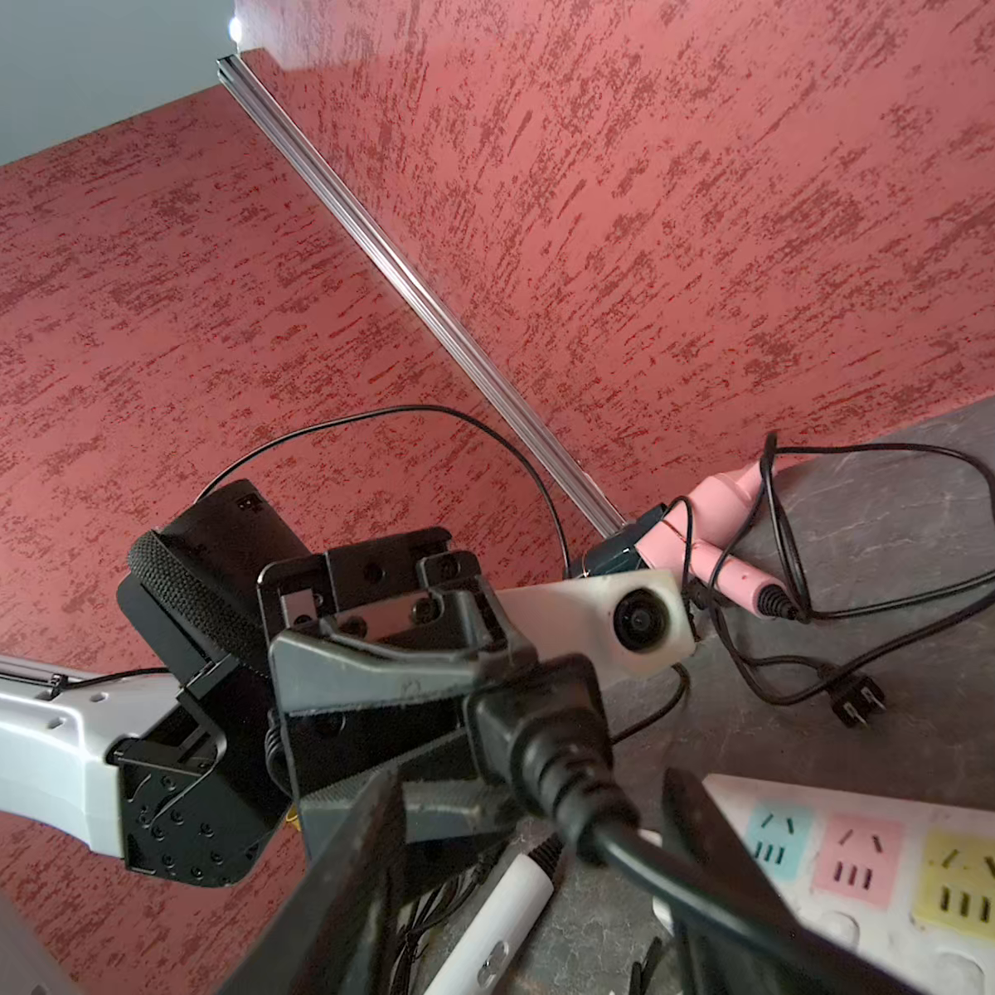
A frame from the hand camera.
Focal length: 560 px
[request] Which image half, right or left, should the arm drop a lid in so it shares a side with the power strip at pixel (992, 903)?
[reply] Right
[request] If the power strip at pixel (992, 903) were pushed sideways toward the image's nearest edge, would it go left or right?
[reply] Right
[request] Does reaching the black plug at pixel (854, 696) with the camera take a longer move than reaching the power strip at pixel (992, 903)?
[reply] Yes
